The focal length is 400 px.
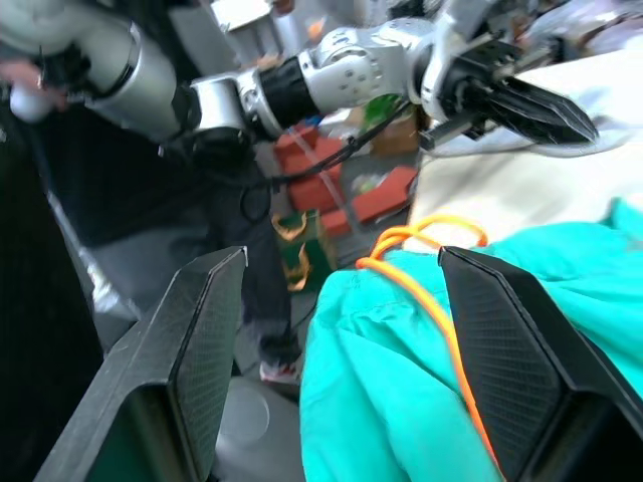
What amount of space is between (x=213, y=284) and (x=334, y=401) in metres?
0.12

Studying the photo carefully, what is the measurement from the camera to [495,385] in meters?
0.07

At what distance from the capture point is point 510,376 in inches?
2.70

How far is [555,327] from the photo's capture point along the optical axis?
0.06m

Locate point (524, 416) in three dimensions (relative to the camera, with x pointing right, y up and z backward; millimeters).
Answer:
(34, -30, -65)

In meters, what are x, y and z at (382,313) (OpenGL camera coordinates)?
(0.029, -0.037, -0.191)

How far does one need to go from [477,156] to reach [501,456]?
1.312 feet

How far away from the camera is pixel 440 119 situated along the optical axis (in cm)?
30.5

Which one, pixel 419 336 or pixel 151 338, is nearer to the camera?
pixel 151 338

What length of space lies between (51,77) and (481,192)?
353 mm

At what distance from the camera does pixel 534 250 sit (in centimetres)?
23.4

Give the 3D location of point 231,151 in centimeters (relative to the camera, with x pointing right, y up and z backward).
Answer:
(-8.0, 7.5, -34.6)

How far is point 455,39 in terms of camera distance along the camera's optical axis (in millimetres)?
288

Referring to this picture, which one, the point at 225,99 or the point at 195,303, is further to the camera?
the point at 225,99

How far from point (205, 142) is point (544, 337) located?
1.043ft

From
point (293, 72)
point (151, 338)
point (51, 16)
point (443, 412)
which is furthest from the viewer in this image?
point (293, 72)

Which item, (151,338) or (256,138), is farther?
(256,138)

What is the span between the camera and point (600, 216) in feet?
0.91

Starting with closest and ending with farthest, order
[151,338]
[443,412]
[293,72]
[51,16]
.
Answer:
[151,338] → [443,412] → [51,16] → [293,72]

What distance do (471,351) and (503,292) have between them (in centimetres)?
2.0

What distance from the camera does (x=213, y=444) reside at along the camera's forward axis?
7.5 cm

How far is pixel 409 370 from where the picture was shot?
0.17 meters

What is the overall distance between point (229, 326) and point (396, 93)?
0.31m
